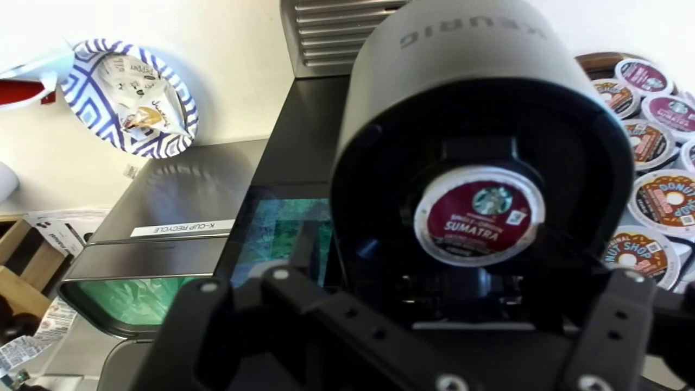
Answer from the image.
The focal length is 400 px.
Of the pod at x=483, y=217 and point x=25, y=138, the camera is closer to the pod at x=483, y=217.
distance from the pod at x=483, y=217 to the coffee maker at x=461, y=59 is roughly 6.1 centimeters
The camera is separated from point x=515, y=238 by 16.2 centimeters.
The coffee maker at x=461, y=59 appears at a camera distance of 13.8 centimeters.
